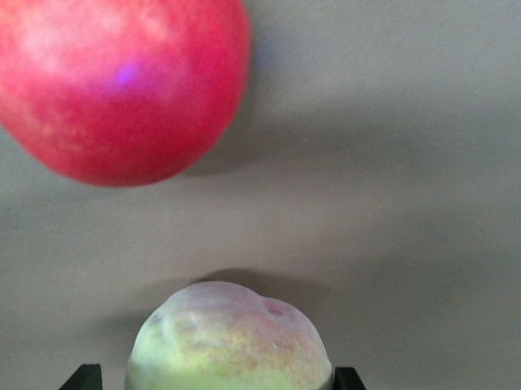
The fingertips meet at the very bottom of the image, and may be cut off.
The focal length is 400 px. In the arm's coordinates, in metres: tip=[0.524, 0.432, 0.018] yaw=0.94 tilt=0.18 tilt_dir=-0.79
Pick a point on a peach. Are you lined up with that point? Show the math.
Peach: pixel (228, 373)
Where the gripper would land: (221, 376)
Offset right in the picture: about 0.006 m
Offset up in the picture: about 0.026 m
Picture right, in the arm's axes = (cos(yaw), sin(yaw)) = (cos(0.94), sin(0.94)) = (0.590, 0.808)
Picture up, in the arm's axes = (-sin(yaw), cos(yaw)) = (-0.808, 0.590)
Move = offset right * picture right + offset up * picture up = 0.006 * (0.590, 0.808) + 0.026 * (-0.808, 0.590) = (-0.017, 0.020) m
Goal = tip + move = (0.524, 0.432) + (-0.017, 0.020) = (0.507, 0.452) m
Length of the move = sqrt((-0.017)^2 + 0.020^2) = 0.026 m
Lined up (within 0.02 m)? 0.026 >= 0.02, so no
